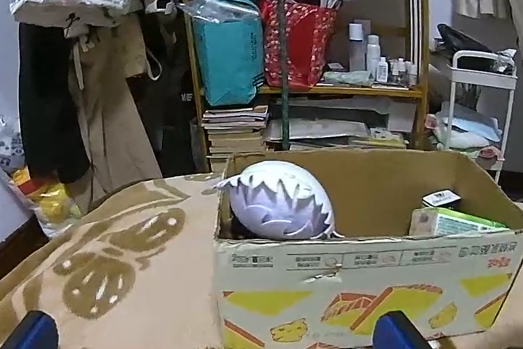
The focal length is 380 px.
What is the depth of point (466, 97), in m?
0.955
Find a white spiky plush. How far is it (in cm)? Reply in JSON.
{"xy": [280, 205], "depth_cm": 20.7}
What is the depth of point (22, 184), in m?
1.010
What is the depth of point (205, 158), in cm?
118.3
